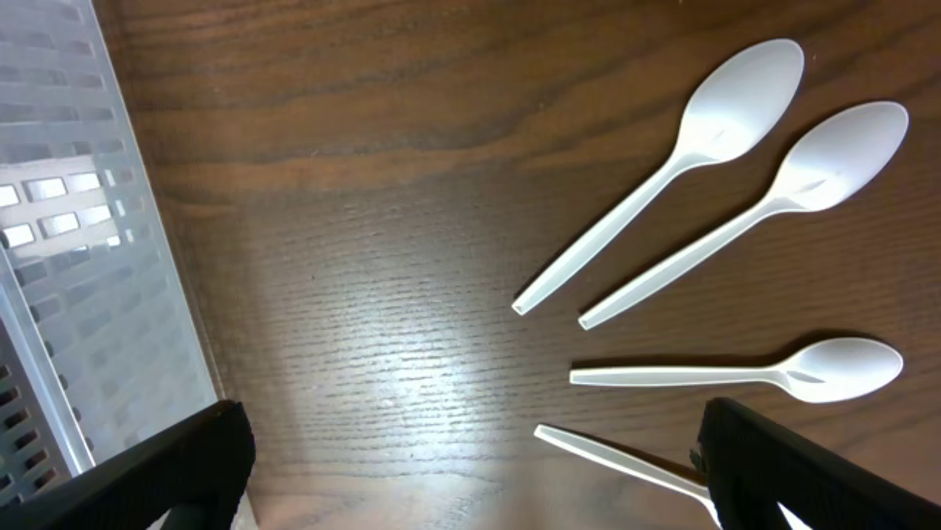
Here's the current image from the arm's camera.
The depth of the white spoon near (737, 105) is 20.4 centimeters.
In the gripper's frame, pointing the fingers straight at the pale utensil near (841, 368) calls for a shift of 18.9 centimeters to the right and 7.7 centimeters down.
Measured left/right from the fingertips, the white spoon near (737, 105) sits 11.6 centimeters to the right.
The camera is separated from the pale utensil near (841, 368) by 23.9 centimeters.
